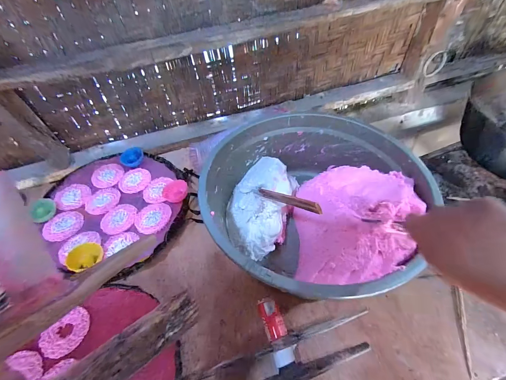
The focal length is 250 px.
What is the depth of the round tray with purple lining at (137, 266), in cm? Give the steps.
Edges: (45, 196), (192, 179)
True size ≈ 36.8 cm
Size in pixels = √((192 − 45)² + (196 − 179)²) = 148 px
Distance from the camera = focal length × true size / size in pixels = 250 × 36.8 / 148 = 62.2 cm
